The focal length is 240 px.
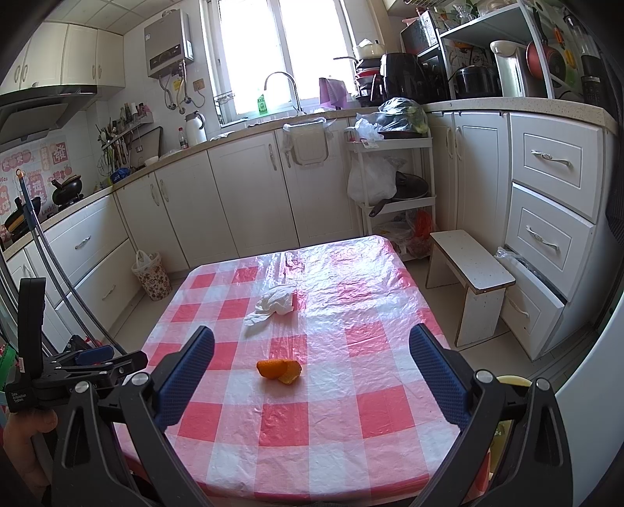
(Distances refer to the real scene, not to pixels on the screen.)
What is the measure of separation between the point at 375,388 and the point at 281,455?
0.128m

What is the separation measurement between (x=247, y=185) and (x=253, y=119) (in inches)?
27.22

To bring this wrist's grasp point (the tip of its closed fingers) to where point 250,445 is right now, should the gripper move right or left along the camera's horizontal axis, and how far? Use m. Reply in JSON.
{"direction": "left", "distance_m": 0.068}

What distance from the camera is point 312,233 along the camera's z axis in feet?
4.293

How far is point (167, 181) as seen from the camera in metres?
1.119

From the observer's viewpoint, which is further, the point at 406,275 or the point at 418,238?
the point at 418,238

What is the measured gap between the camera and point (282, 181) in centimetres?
117.0

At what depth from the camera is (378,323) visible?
0.328 meters

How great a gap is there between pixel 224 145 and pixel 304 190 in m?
0.485

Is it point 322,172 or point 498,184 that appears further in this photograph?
point 322,172

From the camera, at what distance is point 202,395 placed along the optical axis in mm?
260

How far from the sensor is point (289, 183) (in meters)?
1.171

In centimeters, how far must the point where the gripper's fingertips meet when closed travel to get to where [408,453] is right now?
17.4

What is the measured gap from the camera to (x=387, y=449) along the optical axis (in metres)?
0.171

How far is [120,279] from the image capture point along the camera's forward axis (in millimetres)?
1126

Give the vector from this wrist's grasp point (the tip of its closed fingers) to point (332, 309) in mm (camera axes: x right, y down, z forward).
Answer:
(31, 39, 245)

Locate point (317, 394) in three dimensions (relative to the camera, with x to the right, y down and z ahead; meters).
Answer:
(0.007, 0.153, 0.249)

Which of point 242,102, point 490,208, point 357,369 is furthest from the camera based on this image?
point 242,102

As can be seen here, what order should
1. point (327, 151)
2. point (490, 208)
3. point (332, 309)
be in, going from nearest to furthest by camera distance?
point (332, 309), point (490, 208), point (327, 151)

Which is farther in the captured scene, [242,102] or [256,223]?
[242,102]

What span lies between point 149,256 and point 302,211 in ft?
3.271

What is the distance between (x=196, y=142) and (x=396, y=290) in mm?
1606

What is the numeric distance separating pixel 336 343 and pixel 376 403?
10.7 cm

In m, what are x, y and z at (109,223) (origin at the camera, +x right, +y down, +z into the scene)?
(-1.241, -0.234, 1.073)

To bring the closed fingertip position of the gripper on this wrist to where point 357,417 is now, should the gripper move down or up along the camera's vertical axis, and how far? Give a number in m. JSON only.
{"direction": "down", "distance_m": 0.128}

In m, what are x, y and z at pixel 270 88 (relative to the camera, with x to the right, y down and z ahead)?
(-0.296, -1.253, 1.389)

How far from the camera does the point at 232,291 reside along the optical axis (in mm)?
470
